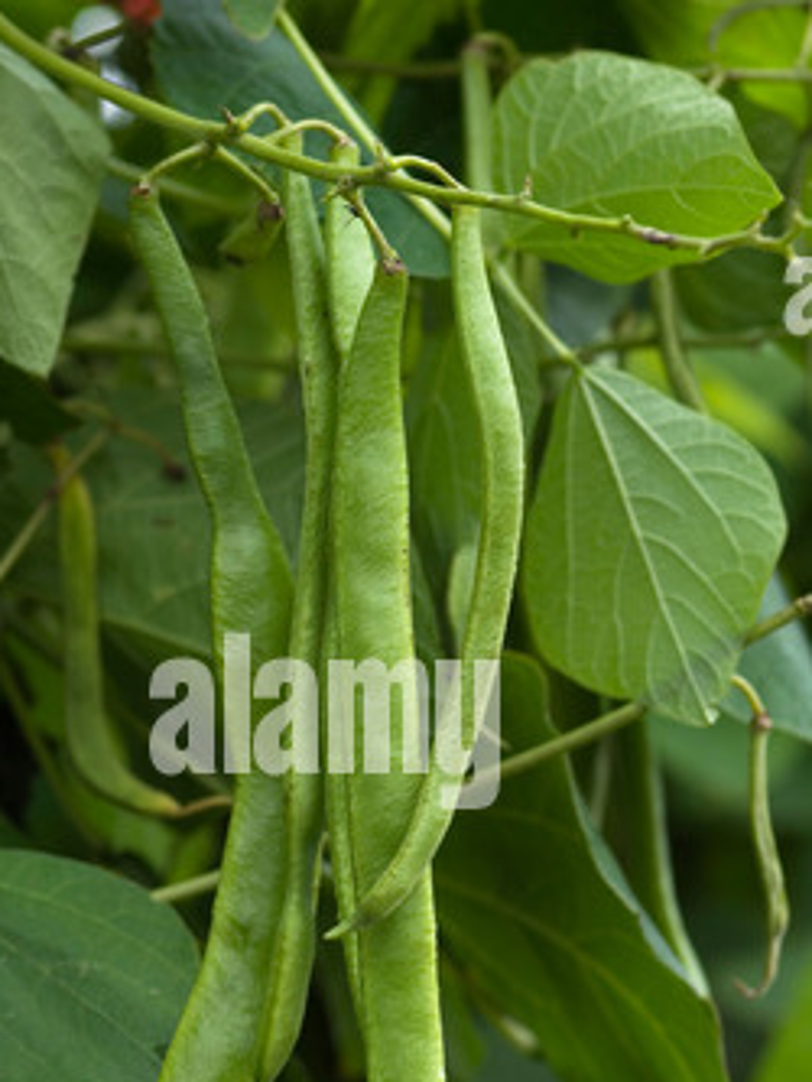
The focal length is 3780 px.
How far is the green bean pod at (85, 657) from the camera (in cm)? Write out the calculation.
Edge pixels: (54, 452), (159, 815)
Real size ≈ 9.0 cm
Size in pixels = √((159 - 54)² + (815 - 452)²) = 378 px
Distance from the camera = focal length · real size / size in pixels = 3780 · 9.0 / 378 = 90.0 cm
